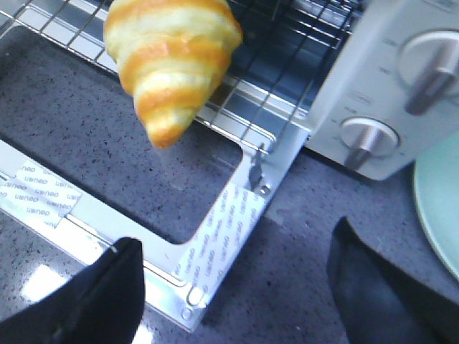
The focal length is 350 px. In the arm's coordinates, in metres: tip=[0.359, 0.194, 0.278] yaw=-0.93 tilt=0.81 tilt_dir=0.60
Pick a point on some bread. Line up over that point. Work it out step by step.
Bread: at (171, 48)
Going straight down, the gripper lands at: (226, 301)
Offset right in the image ≈ -0.032 m
Offset up in the image ≈ 0.121 m
Image right, in the arm's axes = (cos(yaw), sin(yaw)) = (cos(-0.93), sin(-0.93)) = (0.598, -0.802)
Image up, in the arm's axes = (-sin(yaw), cos(yaw)) = (0.802, 0.598)
Move = offset right * image right + offset up * image up = -0.032 * (0.598, -0.802) + 0.121 * (0.802, 0.598) = (0.078, 0.098) m
Goal = tip + move = (0.359, 0.194) + (0.078, 0.098) = (0.437, 0.292) m
Length of the move = sqrt(0.078^2 + 0.098^2) = 0.125 m
Lined up to begin with (within 0.02 m)? 0.125 >= 0.02, so no
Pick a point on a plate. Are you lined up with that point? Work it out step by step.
Plate: at (437, 165)
Going straight down, the gripper lands at: (226, 301)
Offset right in the image ≈ 0.175 m
Offset up in the image ≈ 0.103 m
Image right, in the arm's axes = (cos(yaw), sin(yaw)) = (cos(-0.93), sin(-0.93)) = (0.598, -0.802)
Image up, in the arm's axes = (-sin(yaw), cos(yaw)) = (0.802, 0.598)
Move = offset right * image right + offset up * image up = 0.175 * (0.598, -0.802) + 0.103 * (0.802, 0.598) = (0.187, -0.079) m
Goal = tip + move = (0.359, 0.194) + (0.187, -0.079) = (0.546, 0.115) m
Length of the move = sqrt(0.187^2 + (-0.079)^2) = 0.203 m
Lined up (within 0.02 m)? 0.203 >= 0.02, so no
